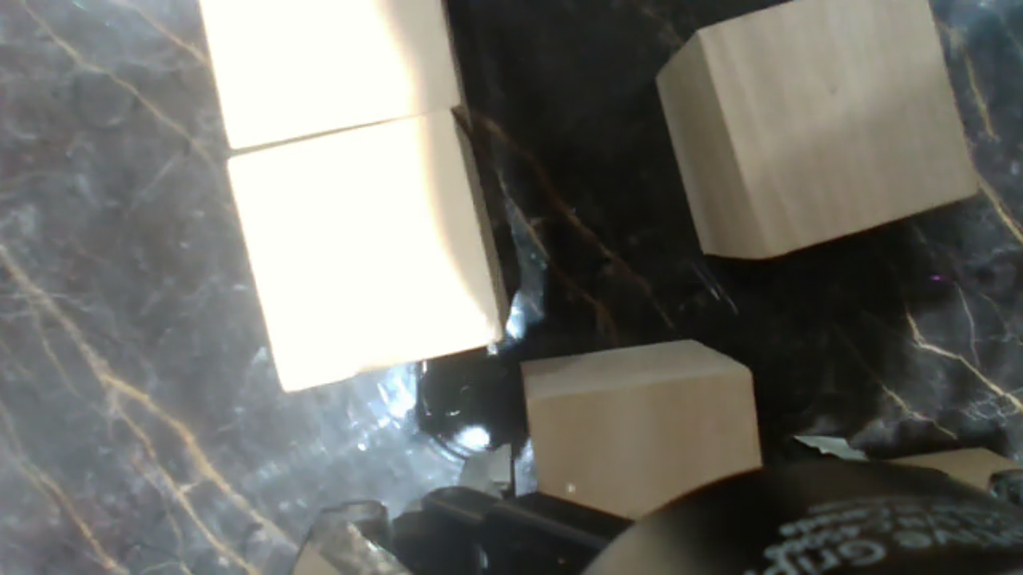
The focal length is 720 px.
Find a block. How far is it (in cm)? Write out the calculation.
Pixel: (811, 114)
Endpoints: (676, 158), (949, 82)
Size in the image = sqrt((949 - 676)**2 + (158 - 82)**2) = 283 px
Real size ~ 7.7 cm
Distance = focal length * real size / size in the image = 720 * 7.7 / 283 = 19.6 cm
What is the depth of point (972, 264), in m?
0.244
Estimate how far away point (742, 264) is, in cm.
24.2
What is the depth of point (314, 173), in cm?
18.1
